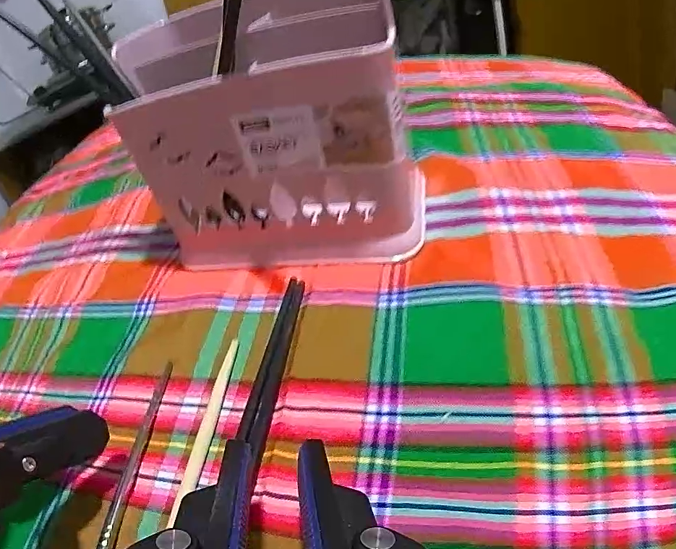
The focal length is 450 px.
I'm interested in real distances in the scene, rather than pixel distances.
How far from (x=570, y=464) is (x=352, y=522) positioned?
0.314 feet

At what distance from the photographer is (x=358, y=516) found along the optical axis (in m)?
0.085

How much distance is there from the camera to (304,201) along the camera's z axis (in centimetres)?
22.1

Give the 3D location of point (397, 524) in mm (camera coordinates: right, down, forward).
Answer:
(22, 81, 130)

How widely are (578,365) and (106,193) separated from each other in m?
0.390

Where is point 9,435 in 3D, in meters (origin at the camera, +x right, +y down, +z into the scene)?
(-0.112, 0.053, 0.115)

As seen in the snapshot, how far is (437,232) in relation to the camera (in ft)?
0.789

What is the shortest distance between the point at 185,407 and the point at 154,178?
12.4 centimetres

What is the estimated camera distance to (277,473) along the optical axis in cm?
15.1

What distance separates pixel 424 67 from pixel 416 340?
427mm

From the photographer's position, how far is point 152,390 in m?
0.192

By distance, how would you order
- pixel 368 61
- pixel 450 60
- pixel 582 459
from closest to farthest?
pixel 582 459, pixel 368 61, pixel 450 60

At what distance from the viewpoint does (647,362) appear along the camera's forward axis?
6.01 inches

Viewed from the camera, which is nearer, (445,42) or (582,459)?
(582,459)

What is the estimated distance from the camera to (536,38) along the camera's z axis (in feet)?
4.290

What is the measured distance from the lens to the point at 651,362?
0.500 ft

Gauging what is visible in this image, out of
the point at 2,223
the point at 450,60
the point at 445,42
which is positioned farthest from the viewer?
the point at 445,42

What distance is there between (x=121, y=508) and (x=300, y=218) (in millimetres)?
162

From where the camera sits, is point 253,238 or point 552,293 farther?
point 253,238

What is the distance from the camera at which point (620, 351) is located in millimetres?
160

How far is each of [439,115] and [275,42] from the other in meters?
0.181

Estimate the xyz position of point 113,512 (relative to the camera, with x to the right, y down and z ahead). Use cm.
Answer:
(-8.9, 9.5, 14.5)

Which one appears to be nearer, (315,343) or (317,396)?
(317,396)
